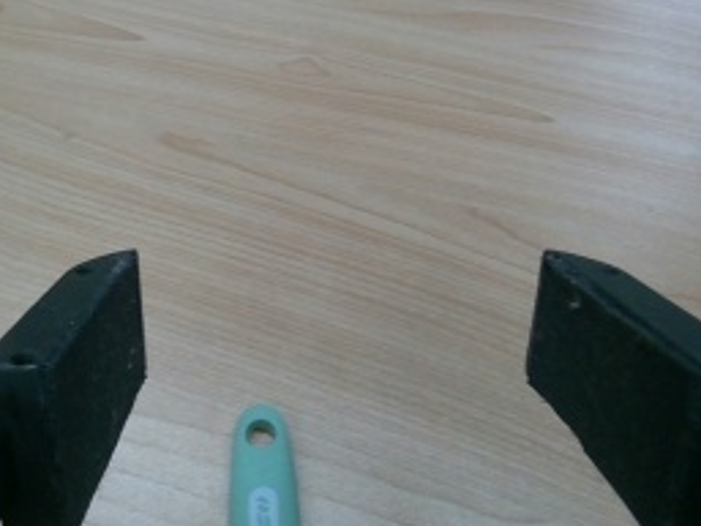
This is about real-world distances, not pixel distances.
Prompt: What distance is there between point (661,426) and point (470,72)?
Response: Point (661,426) and point (470,72) are 206 millimeters apart.

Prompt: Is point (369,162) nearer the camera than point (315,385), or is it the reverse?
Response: Point (369,162) and point (315,385) differ in depth, and the closer of them is point (315,385).

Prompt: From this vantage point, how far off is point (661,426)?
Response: The camera depth at point (661,426) is 78 millimeters.

